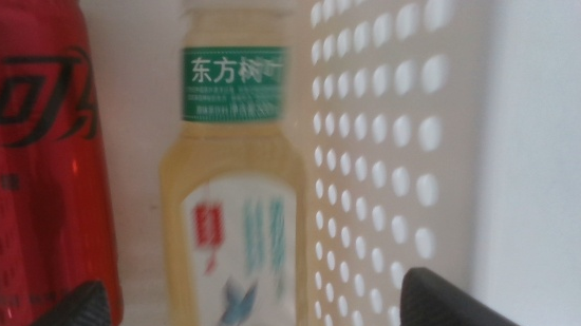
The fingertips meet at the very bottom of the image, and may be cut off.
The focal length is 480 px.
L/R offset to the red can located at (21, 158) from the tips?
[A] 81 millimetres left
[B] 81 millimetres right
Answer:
A
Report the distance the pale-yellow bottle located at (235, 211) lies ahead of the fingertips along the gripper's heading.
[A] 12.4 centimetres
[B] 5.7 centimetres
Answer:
B
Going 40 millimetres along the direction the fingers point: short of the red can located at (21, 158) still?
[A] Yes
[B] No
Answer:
A
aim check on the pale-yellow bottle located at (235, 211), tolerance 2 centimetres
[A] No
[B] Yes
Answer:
B
